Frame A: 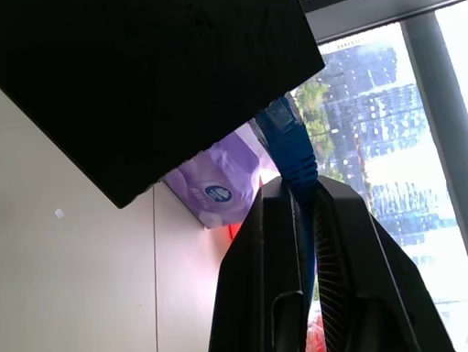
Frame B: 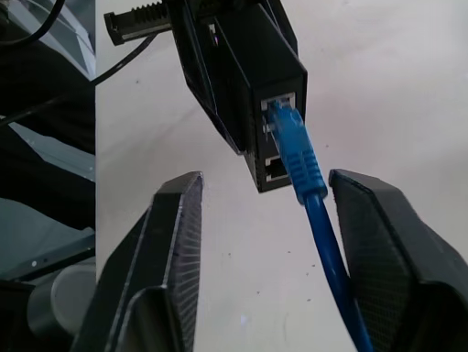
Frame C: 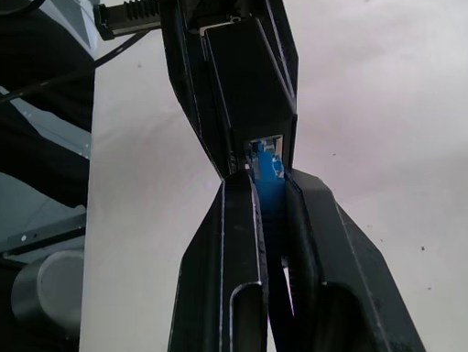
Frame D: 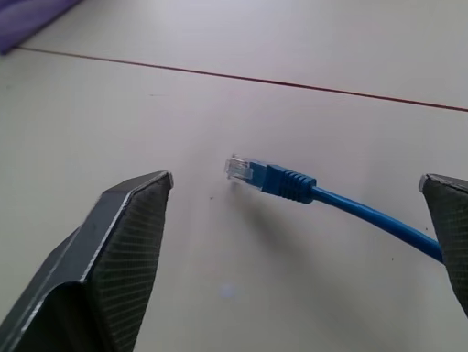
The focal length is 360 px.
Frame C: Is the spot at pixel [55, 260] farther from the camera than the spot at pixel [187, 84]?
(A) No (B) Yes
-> (B) Yes
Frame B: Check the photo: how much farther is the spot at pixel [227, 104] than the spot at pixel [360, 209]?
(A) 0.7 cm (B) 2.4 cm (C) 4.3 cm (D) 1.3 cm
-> (C) 4.3 cm
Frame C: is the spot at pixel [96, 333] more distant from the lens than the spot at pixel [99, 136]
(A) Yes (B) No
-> (B) No
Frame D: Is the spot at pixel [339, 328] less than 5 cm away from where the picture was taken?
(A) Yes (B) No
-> (B) No
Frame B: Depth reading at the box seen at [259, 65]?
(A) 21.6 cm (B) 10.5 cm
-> (B) 10.5 cm
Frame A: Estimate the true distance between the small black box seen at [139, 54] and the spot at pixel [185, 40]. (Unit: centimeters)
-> 1.0 cm.
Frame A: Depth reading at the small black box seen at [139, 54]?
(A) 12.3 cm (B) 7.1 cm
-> (B) 7.1 cm
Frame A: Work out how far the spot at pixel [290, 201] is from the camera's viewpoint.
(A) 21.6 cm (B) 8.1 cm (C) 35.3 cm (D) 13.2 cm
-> (B) 8.1 cm
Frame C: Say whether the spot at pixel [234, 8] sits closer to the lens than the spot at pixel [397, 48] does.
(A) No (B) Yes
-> (B) Yes
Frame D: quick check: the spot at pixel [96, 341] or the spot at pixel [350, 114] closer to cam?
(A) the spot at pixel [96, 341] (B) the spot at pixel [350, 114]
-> (A) the spot at pixel [96, 341]
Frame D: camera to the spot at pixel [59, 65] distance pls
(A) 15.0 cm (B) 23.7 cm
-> (B) 23.7 cm
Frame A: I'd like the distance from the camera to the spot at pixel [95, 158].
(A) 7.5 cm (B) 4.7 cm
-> (A) 7.5 cm
